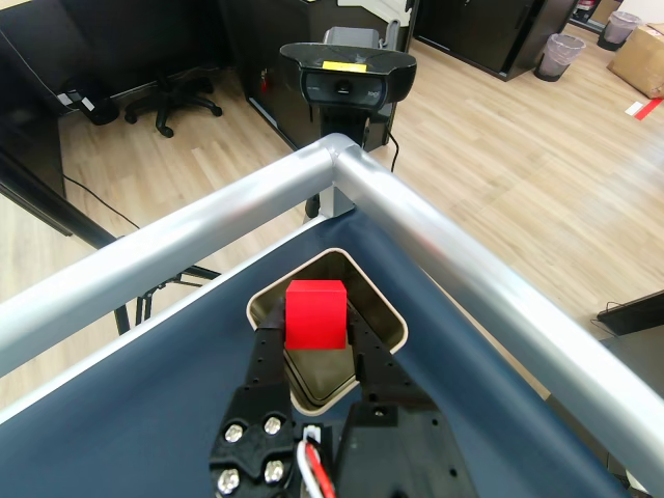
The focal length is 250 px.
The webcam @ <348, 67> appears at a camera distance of 6in.
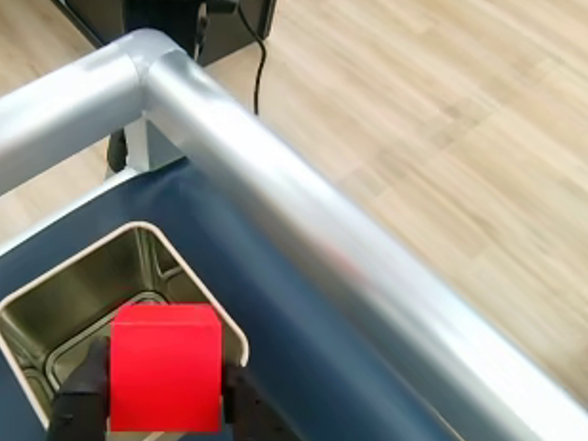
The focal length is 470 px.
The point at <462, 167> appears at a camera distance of 56in.
